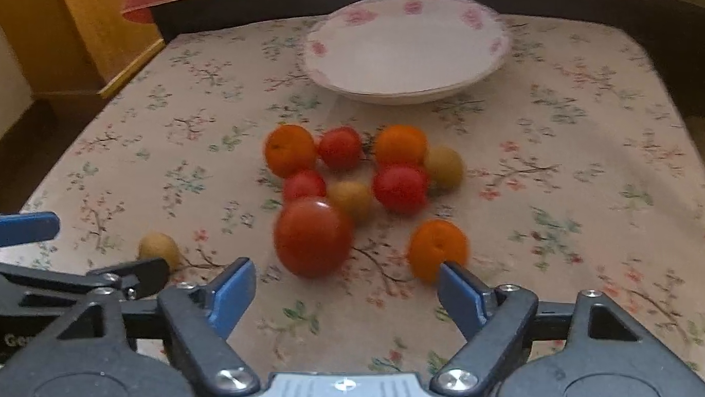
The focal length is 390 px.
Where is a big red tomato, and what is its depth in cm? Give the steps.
Pixel: (313, 237)
Edges: (304, 277), (321, 196)
Span in pixels = √((321 − 304)² + (277 − 196)²) = 83 px
Physical span ≈ 4.3 cm
Distance = focal length × physical span ÷ span in pixels = 390 × 4.3 ÷ 83 = 20.2 cm
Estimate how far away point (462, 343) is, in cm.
16.6
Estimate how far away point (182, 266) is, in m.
0.227
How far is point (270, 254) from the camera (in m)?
0.223
